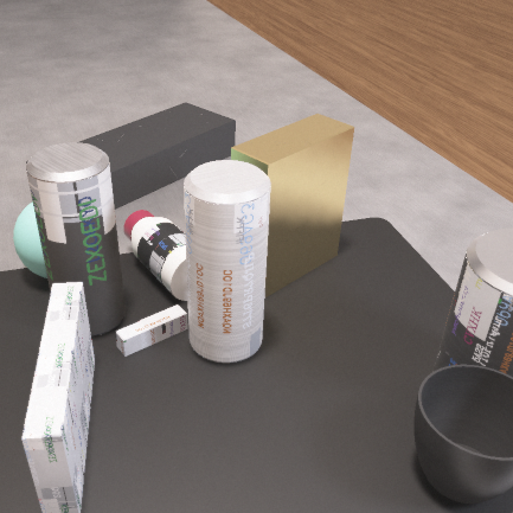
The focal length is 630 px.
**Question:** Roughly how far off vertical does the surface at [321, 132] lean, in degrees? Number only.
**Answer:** 89

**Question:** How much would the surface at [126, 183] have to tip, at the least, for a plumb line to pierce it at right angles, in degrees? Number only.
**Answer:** 90

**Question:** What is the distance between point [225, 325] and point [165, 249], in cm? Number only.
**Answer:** 10.1

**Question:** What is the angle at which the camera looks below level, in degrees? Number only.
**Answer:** 34

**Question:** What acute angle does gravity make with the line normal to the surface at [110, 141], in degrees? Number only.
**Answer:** 0

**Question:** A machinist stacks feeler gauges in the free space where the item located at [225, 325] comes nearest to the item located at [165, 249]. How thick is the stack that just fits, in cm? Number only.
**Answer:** 2.9

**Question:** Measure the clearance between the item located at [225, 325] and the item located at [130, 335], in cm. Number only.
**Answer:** 0.5

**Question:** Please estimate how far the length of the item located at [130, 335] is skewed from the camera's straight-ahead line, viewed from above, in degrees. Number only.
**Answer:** 51

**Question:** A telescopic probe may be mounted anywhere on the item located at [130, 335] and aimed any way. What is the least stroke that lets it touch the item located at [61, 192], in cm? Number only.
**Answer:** 1.5

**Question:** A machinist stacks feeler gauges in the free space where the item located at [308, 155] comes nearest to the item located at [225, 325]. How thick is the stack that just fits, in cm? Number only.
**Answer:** 2.9

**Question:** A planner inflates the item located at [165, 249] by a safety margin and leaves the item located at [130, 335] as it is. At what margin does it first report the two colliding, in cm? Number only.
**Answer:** 1.7

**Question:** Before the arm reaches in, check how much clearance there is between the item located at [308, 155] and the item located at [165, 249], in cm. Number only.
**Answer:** 1.5

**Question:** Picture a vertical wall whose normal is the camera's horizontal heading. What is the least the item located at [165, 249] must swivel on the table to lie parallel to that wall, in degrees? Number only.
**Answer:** 54

